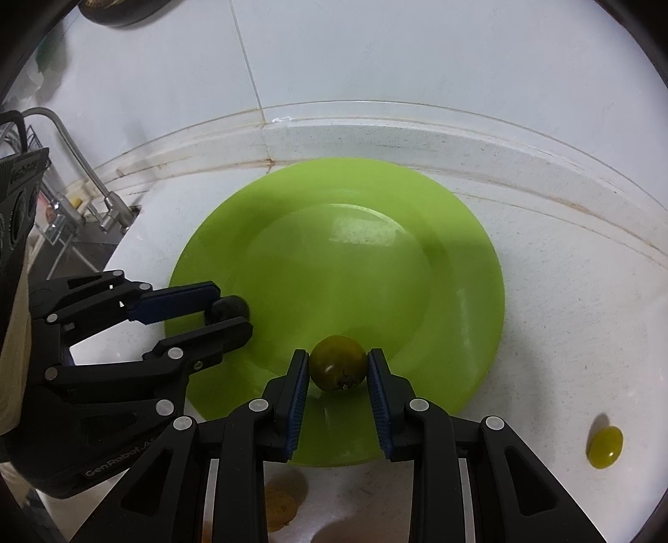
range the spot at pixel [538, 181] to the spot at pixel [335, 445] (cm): 27
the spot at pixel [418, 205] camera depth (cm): 17
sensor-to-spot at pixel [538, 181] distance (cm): 18
